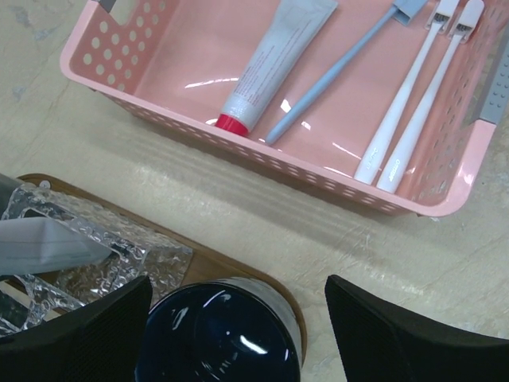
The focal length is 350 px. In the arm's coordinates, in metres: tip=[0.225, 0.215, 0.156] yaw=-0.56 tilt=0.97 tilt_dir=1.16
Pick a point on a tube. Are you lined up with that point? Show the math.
Tube: pixel (288, 35)
Where the gripper would land if it went straight down: (272, 277)
Error right in the image ≈ 0.020 m
Error up in the image ≈ 0.202 m
Image right, in the arm's axes = (cos(yaw), sin(yaw)) = (cos(-0.56), sin(-0.56)) = (0.847, -0.531)
Image up, in the arm's axes = (-sin(yaw), cos(yaw)) = (0.531, 0.847)
Move = error right * image right + error up * image up = 0.020 * (0.847, -0.531) + 0.202 * (0.531, 0.847) = (0.124, 0.160) m
Target = tip + move = (0.225, 0.215) + (0.124, 0.160) = (0.349, 0.375) m
Length of the move = sqrt(0.124^2 + 0.160^2) = 0.202 m
Lined up (within 0.02 m)? 0.202 >= 0.02, so no
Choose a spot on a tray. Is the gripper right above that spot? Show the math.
Tray: pixel (164, 63)
Where the gripper would land if it went straight down: (272, 277)
Error right in the image ≈ -0.103 m
Error up in the image ≈ 0.203 m
Image right, in the arm's axes = (cos(yaw), sin(yaw)) = (cos(-0.56), sin(-0.56)) = (0.847, -0.531)
Image up, in the arm's axes = (-sin(yaw), cos(yaw)) = (0.531, 0.847)
Move = error right * image right + error up * image up = -0.103 * (0.847, -0.531) + 0.203 * (0.531, 0.847) = (0.021, 0.227) m
Target = tip + move = (0.225, 0.215) + (0.021, 0.227) = (0.246, 0.442) m
Length of the move = sqrt(0.021^2 + 0.227^2) = 0.228 m
Lined up (within 0.02 m)? 0.228 >= 0.02, so no
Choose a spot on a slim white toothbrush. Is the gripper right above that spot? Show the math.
Slim white toothbrush: pixel (466, 23)
Where the gripper would land if it went straight down: (272, 277)
Error right in the image ≈ 0.160 m
Error up in the image ≈ 0.195 m
Image right, in the arm's axes = (cos(yaw), sin(yaw)) = (cos(-0.56), sin(-0.56)) = (0.847, -0.531)
Image up, in the arm's axes = (-sin(yaw), cos(yaw)) = (0.531, 0.847)
Move = error right * image right + error up * image up = 0.160 * (0.847, -0.531) + 0.195 * (0.531, 0.847) = (0.239, 0.080) m
Target = tip + move = (0.225, 0.215) + (0.239, 0.080) = (0.464, 0.295) m
Length of the move = sqrt(0.239^2 + 0.080^2) = 0.252 m
Lined up (within 0.02 m)? 0.252 >= 0.02, so no
